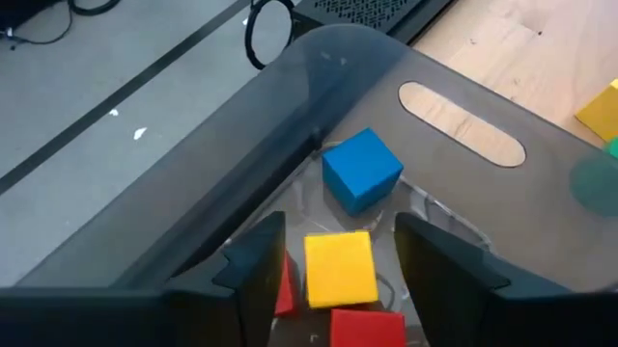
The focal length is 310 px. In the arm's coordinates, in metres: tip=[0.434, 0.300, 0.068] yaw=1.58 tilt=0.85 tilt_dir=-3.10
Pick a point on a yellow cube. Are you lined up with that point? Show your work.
Yellow cube: pixel (342, 284)
Spot straight below the gripper: (338, 254)
Gap right in the image ≈ 0.002 m
Gap up in the image ≈ -0.012 m
Image right, in the arm's axes = (cos(yaw), sin(yaw)) = (cos(1.58), sin(1.58)) = (-0.009, 1.000)
Image up, in the arm's axes = (-sin(yaw), cos(yaw)) = (-1.000, -0.009)
Move = gap right * image right + gap up * image up = 0.002 * (-0.009, 1.000) + (-0.012) * (-1.000, -0.009) = (0.012, 0.002) m
New position = tip + move = (0.434, 0.300) + (0.012, 0.002) = (0.446, 0.302) m
Length of the move = sqrt(0.012^2 + 0.002^2) = 0.012 m
Lined up (within 0.02 m)? 0.012 < 0.02, so yes
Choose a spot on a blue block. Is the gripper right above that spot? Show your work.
Blue block: pixel (361, 165)
Spot straight below the gripper: (338, 254)
Gap right in the image ≈ 0.014 m
Gap up in the image ≈ 0.044 m
Image right, in the arm's axes = (cos(yaw), sin(yaw)) = (cos(1.58), sin(1.58)) = (-0.009, 1.000)
Image up, in the arm's axes = (-sin(yaw), cos(yaw)) = (-1.000, -0.009)
Move = gap right * image right + gap up * image up = 0.014 * (-0.009, 1.000) + 0.044 * (-1.000, -0.009) = (-0.044, 0.014) m
New position = tip + move = (0.434, 0.300) + (-0.044, 0.014) = (0.390, 0.314) m
Length of the move = sqrt((-0.044)^2 + 0.014^2) = 0.046 m
Lined up (within 0.02 m)? 0.046 >= 0.02, so no
